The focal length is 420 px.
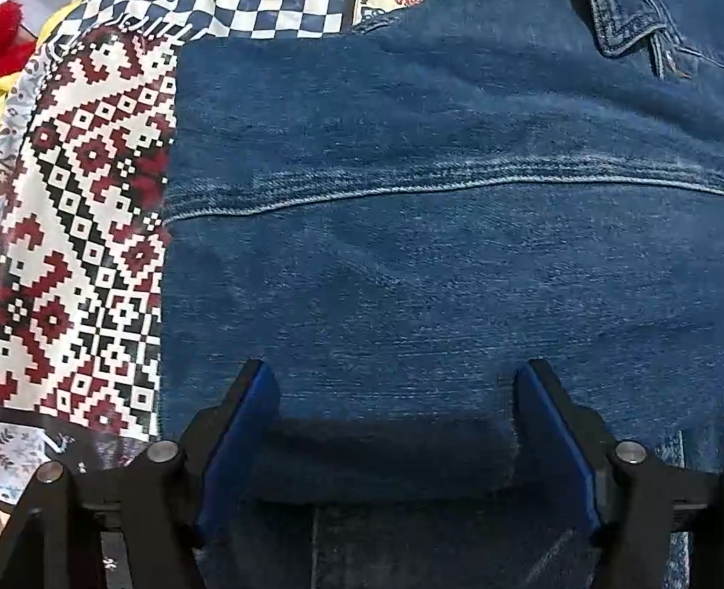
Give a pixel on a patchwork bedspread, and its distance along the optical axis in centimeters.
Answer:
(80, 242), 17.1 centimeters

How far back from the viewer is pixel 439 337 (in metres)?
0.127

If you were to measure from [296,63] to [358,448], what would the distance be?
0.161 metres

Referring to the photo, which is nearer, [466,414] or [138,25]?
[466,414]

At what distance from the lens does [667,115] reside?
6.06 inches

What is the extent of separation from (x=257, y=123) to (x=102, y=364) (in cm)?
12.6

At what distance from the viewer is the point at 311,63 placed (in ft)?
0.560

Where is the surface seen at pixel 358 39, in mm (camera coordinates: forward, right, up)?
(174, -4, 120)

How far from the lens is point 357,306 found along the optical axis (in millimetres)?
135

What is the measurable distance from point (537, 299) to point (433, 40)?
0.130 meters

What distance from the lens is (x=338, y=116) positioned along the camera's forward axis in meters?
0.164

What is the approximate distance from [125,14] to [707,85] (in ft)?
1.177

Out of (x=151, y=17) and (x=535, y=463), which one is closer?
(x=535, y=463)

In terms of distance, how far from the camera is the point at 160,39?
19.3cm

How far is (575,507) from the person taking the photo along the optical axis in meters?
0.069

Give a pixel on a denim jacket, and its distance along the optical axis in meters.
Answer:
[466,201], 0.144 meters

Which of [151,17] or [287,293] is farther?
[151,17]

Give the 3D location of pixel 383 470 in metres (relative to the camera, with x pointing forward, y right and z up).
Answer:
(0.119, 0.006, -0.053)

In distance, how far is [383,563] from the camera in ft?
0.380
